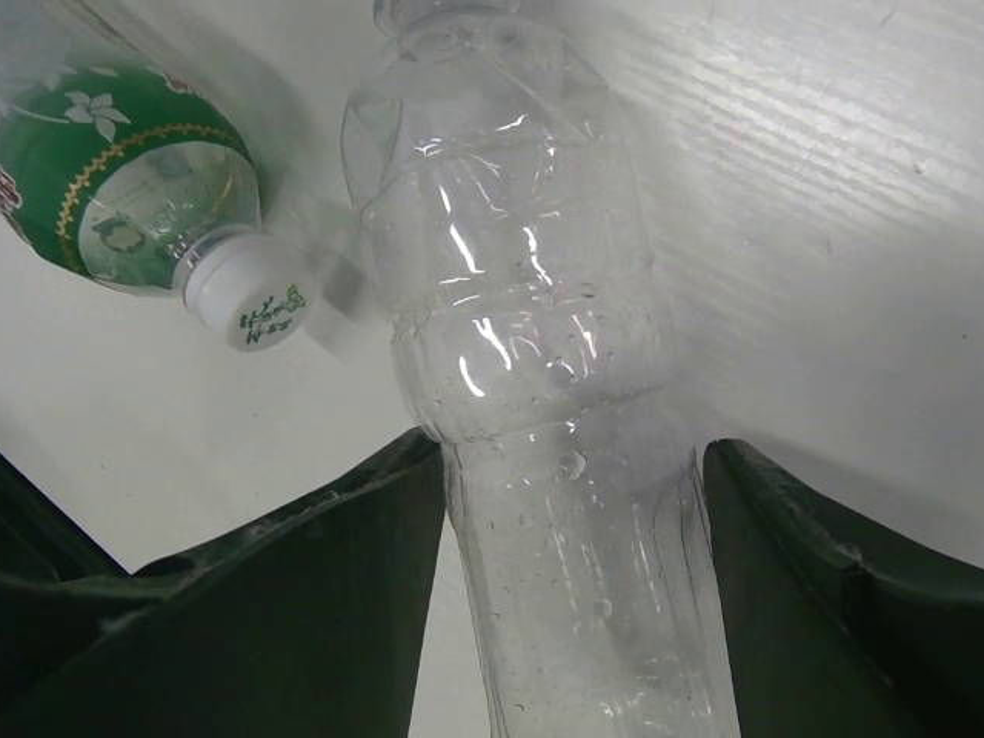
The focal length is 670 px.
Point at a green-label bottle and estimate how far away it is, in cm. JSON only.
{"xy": [102, 154], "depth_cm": 16.7}
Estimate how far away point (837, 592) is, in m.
0.07
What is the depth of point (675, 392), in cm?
17.8
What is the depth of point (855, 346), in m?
0.16
